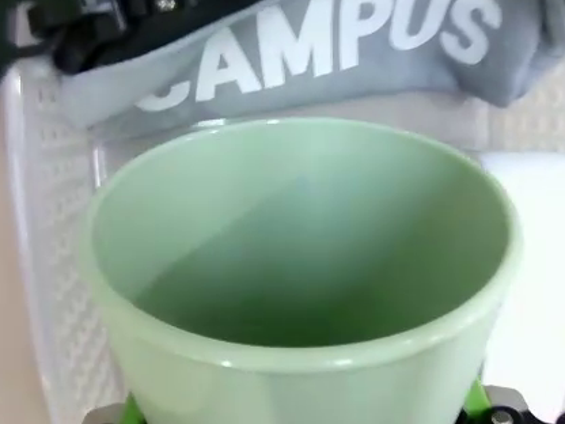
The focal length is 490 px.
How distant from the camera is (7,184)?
0.194m

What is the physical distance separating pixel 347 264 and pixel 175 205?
0.049 metres

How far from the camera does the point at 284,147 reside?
0.405ft

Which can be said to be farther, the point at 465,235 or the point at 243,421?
the point at 465,235

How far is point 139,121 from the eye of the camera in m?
0.188

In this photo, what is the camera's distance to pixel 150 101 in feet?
0.587

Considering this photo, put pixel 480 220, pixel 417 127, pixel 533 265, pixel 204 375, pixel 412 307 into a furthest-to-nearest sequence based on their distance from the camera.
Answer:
pixel 417 127 > pixel 533 265 > pixel 412 307 > pixel 480 220 > pixel 204 375

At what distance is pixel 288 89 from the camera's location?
0.194 metres

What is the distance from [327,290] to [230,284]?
27 millimetres

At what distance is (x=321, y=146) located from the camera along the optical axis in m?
0.124

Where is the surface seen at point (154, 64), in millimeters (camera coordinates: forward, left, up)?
(118, 32, 37)

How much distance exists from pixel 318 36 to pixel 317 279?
0.310 feet

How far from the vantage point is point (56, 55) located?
117mm

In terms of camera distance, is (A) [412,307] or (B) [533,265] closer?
(A) [412,307]

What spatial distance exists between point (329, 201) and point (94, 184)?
0.391 feet

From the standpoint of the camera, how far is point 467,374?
79mm

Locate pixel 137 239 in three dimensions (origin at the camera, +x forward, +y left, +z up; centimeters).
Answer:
(10.2, 3.1, -0.6)

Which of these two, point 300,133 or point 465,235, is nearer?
point 465,235

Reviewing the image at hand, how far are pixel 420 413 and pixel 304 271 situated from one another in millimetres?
66

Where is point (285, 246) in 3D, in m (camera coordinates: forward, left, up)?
(0.133, -0.001, -0.009)

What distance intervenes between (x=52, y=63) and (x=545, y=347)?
8.12 inches

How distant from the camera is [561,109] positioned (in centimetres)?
24.4

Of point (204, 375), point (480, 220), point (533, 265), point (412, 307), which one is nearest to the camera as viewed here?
point (204, 375)
